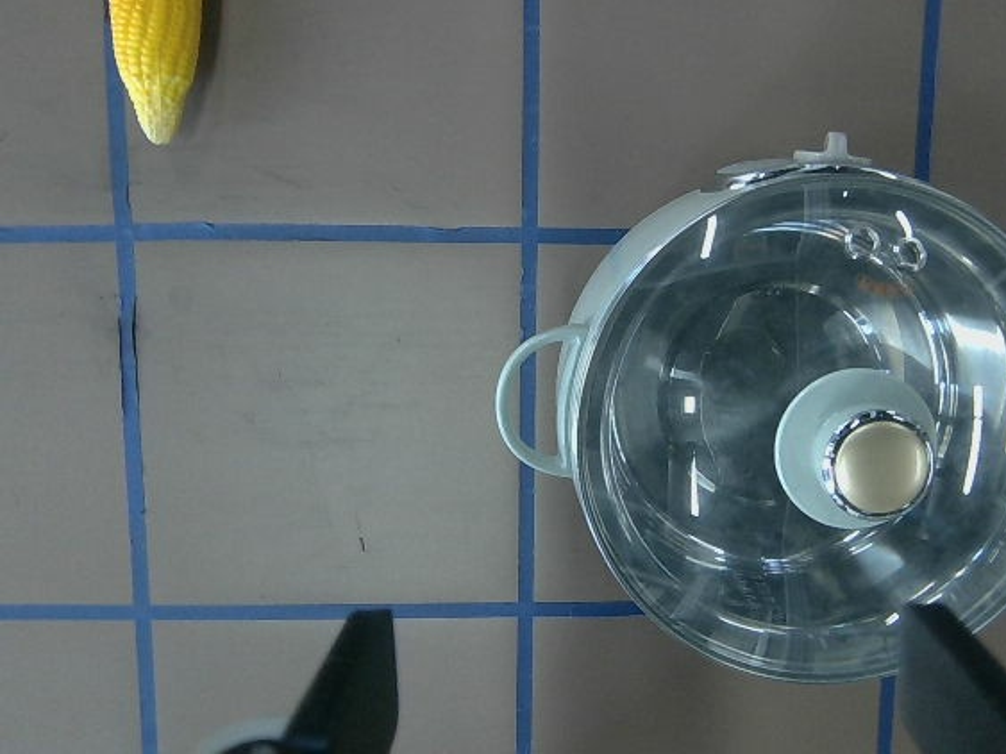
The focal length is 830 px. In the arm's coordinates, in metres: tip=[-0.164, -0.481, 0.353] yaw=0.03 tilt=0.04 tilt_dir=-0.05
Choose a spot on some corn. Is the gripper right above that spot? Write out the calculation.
Corn: pixel (154, 4)
Spot straight below the gripper: (586, 402)
Gap right in the image ≈ -0.223 m
Gap up in the image ≈ 0.201 m
Image right, in the arm's axes = (cos(yaw), sin(yaw)) = (cos(0.03), sin(0.03)) = (1.000, 0.030)
Image up, in the arm's axes = (-sin(yaw), cos(yaw)) = (-0.030, 1.000)
Move = gap right · image right + gap up · image up = -0.223 · (1.000, 0.030) + 0.201 · (-0.030, 1.000) = (-0.229, 0.194) m
Goal = tip + move = (-0.164, -0.481) + (-0.229, 0.194) = (-0.393, -0.287) m
Length of the move = √((-0.229)² + 0.194²) = 0.300 m
Lined up (within 0.02 m)? 0.300 ≥ 0.02, so no
